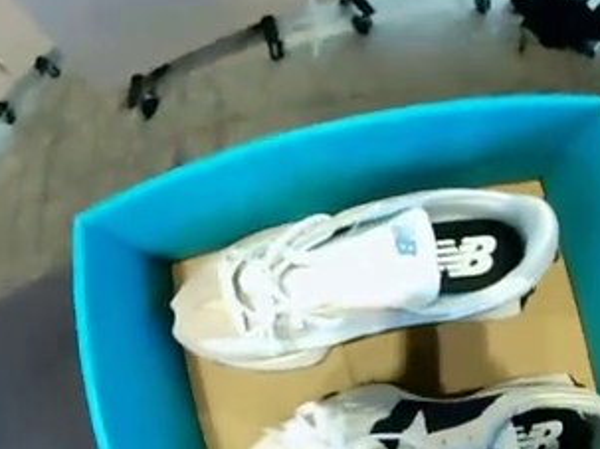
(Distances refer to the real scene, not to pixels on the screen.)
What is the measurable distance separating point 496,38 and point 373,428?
5.064 feet

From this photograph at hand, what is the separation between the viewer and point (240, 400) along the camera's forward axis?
0.333 m

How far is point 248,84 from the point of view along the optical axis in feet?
4.724

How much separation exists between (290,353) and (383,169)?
14.9cm

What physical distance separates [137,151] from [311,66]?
2.188ft

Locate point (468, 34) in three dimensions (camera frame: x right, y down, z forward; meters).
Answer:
(0.552, -0.750, 1.379)

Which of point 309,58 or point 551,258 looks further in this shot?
point 309,58

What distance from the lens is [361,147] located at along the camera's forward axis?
265mm

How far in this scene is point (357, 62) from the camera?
1.393 metres

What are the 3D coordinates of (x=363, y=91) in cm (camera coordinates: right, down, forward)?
(18.1, -44.5, 133.9)

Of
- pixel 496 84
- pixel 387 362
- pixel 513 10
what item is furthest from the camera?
pixel 513 10

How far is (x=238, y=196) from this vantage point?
0.295 meters

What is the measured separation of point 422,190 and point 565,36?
1.470m

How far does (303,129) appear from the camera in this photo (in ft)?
0.816

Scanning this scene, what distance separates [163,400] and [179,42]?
139.2 centimetres

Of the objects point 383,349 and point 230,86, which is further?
point 230,86

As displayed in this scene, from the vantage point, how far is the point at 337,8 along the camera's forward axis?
151.8cm

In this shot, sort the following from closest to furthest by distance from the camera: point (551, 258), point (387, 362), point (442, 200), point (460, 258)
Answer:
point (551, 258) < point (442, 200) < point (460, 258) < point (387, 362)

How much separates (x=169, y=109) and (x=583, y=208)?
146.1 cm

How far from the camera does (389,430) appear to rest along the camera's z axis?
24.1 centimetres

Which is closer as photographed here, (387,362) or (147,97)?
(387,362)

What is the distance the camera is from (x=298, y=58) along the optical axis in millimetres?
1445

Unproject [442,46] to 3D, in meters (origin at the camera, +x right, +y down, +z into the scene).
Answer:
(0.452, -0.671, 1.369)
